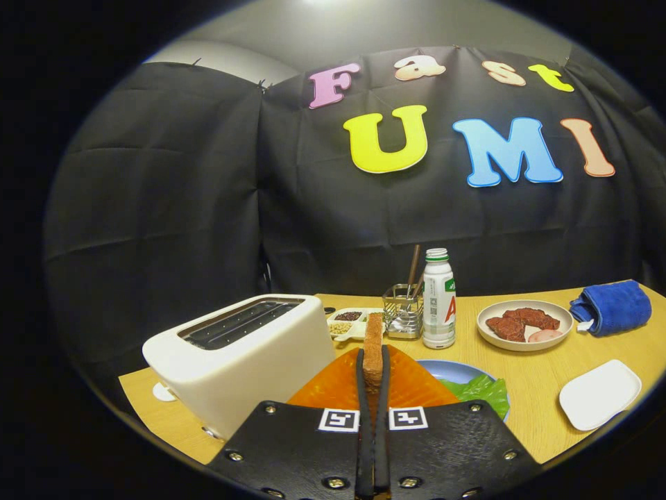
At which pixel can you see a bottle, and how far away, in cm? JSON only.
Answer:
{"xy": [438, 302], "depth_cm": 34.4}

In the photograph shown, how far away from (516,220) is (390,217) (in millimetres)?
420

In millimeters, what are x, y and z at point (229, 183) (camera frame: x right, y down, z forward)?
(-498, -351, 947)

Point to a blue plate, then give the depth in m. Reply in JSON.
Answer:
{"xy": [453, 370], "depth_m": 0.250}

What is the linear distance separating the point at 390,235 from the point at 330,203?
0.27m

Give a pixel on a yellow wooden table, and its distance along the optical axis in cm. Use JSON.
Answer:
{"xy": [536, 389], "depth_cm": 14.7}

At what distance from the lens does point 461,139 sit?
23.34 inches

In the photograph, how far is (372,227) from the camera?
766 mm

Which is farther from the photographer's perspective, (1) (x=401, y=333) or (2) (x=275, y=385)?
(1) (x=401, y=333)

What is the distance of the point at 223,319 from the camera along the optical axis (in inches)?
9.70

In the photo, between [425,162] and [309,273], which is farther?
[309,273]

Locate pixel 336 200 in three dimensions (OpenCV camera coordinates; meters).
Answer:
(0.010, -0.212, 0.831)

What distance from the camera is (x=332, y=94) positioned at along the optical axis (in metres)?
0.86

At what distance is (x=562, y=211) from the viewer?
426 millimetres

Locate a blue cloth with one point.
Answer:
(611, 306)

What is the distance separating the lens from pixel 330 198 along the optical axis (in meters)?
0.84

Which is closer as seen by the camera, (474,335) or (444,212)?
(474,335)

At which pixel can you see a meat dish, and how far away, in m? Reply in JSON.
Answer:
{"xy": [517, 327], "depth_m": 0.295}

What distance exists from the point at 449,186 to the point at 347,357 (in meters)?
0.69

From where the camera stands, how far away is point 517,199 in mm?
515

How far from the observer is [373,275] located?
0.78 meters

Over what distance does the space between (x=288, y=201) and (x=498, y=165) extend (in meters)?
0.82

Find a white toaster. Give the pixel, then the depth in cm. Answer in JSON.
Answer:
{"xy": [244, 353], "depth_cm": 15.4}
